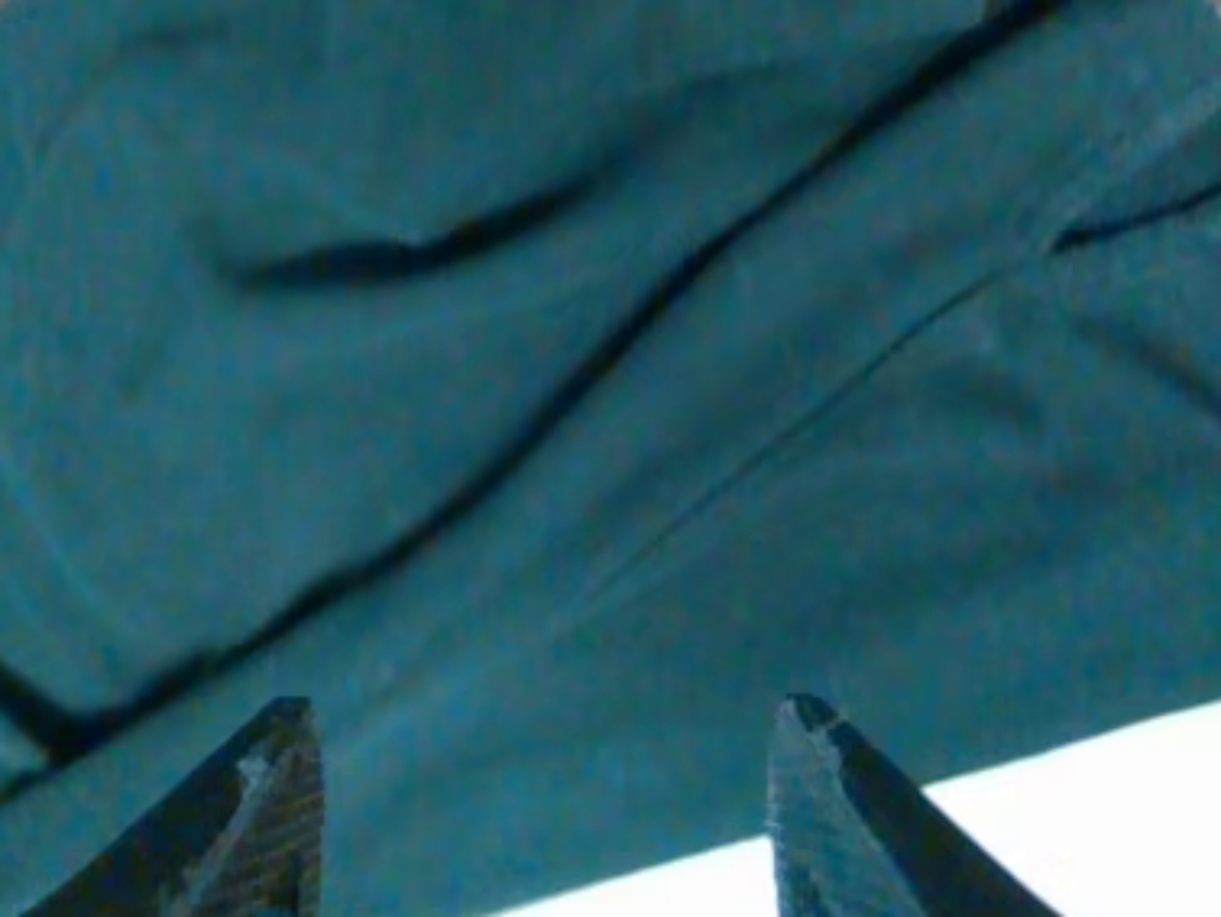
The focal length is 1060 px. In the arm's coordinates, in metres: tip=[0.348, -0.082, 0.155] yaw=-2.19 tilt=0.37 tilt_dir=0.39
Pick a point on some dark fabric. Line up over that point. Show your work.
Dark fabric: pixel (571, 299)
Going straight down, the gripper lands at: (760, 405)
Gap right in the picture ≈ -0.046 m
Gap up in the picture ≈ 0.020 m
Picture right, in the arm's axes = (cos(yaw), sin(yaw)) = (cos(-2.19), sin(-2.19)) = (-0.580, -0.814)
Picture up, in the arm's axes = (-sin(yaw), cos(yaw)) = (0.814, -0.580)
Move = gap right × picture right + gap up × picture up = -0.046 × (-0.580, -0.814) + 0.020 × (0.814, -0.580) = (0.043, 0.026) m
Goal = tip + move = (0.348, -0.082) + (0.043, 0.026) = (0.391, -0.056) m
Length of the move = √(0.043² + 0.026²) = 0.050 m
Already lined up (within 0.02 m)? 0.050 ≥ 0.02, so no
